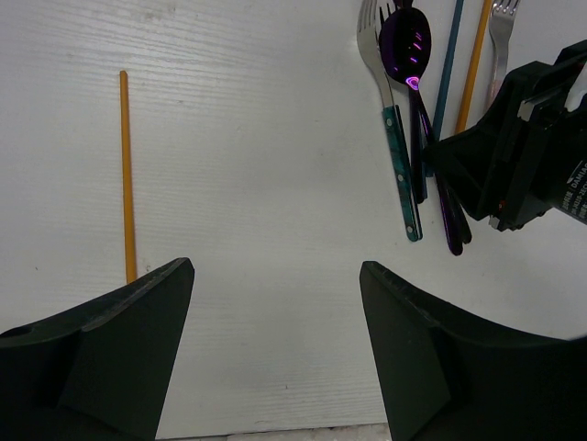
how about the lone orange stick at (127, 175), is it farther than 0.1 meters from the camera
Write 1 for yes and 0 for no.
1
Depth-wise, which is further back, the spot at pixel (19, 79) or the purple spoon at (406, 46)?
purple spoon at (406, 46)
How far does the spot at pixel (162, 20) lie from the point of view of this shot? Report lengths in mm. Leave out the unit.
247
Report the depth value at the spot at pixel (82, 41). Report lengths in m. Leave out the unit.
0.238
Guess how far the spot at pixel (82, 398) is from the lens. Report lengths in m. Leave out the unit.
0.072
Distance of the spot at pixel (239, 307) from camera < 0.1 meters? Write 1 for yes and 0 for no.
0
